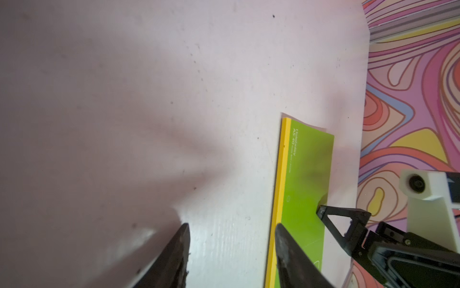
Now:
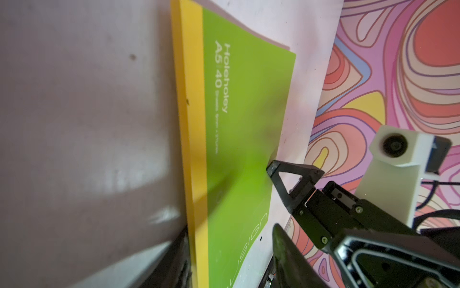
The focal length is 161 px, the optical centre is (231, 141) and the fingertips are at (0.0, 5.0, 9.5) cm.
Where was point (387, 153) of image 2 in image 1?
[414, 190]
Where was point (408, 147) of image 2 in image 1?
[426, 184]
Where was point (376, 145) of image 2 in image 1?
[404, 185]
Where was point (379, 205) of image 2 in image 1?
[425, 236]
